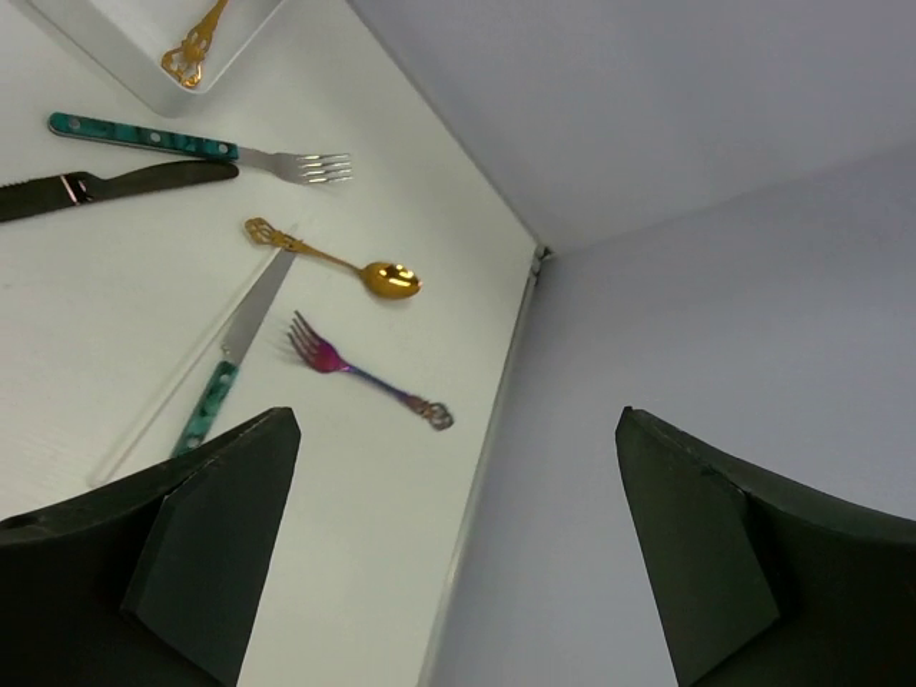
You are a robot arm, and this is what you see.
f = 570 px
If the iridescent fork at (358,374) started tipping sideways toward the teal-handled fork at (186,145), which side of the iridescent fork at (358,374), left or right as the camera sees it, would need a brace? Return JSON. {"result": "left"}
If the gripper swept sideways toward the teal-handled fork at (186,145), which of its sides, left or right, would the gripper reach first, as seen from the camera? Return JSON. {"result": "right"}
Suppose two copies of the teal-handled knife at (235,358) slid sideways at the same speed in opposite directions. Which way, left or right, is the one that exits the photo last going? Return JSON. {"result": "right"}
If you edit the photo so the iridescent fork at (358,374) and the black knife at (116,183) trade places, would the iridescent fork at (358,374) then be on the left or right of the black knife at (116,183)? Return JSON. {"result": "left"}
Which half of the picture (left or right) would you mask so that the black knife at (116,183) disappears? Return JSON. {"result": "left"}
In a 1x2 grid whose cells are indexed by decreasing x, which cell contains the teal-handled knife at (235,358), column 0 or column 1? Return JSON. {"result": "column 1"}
